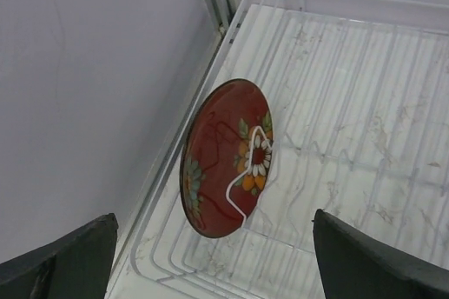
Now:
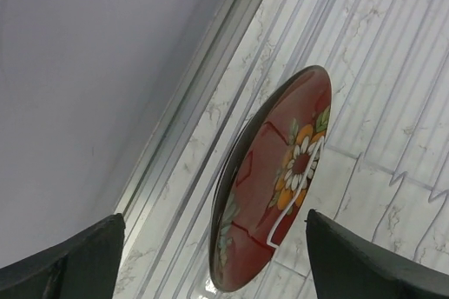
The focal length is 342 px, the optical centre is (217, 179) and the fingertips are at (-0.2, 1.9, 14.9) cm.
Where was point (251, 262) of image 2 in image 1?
[223, 229]
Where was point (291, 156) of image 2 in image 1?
[247, 149]
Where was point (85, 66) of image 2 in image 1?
[107, 100]
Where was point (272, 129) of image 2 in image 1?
[224, 125]
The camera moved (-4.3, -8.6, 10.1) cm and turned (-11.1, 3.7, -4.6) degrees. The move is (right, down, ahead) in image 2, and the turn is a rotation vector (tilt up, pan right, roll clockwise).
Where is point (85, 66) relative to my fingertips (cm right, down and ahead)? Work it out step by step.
Same point in image 1: (107, 100)
Lens distortion: small
With the camera's turn undone = (107, 100) rotated by (11.1, -3.7, 4.6) degrees = (83, 12)
Parallax in y = 12 - 66 = -54 px
Pixels from centre = 12 - 179 = -167 px
Depth = (focal length * move down - pixels from centre * move ahead) / parallax = (342 * (-8.6) - (-167) * 10.1) / (-54) = (-2941.2 - (-1686.7)) / (-54) = -1254.5 / (-54) = 23.2 cm
Right of the camera = (x - centre x) * depth / focal length = (85 - 217) * 23.2 / 342 = -9.0 cm
Down from the camera = (y - centre y) * depth / focal length = (66 - 179) * 23.2 / 342 = -7.7 cm
From the fingertips = (right, down, depth) - fingertips = (-9.0, -7.7, 23.2) - (-0.2, 1.9, 14.9) = (-8.8, -9.6, 8.3) cm
Between the fingers? no
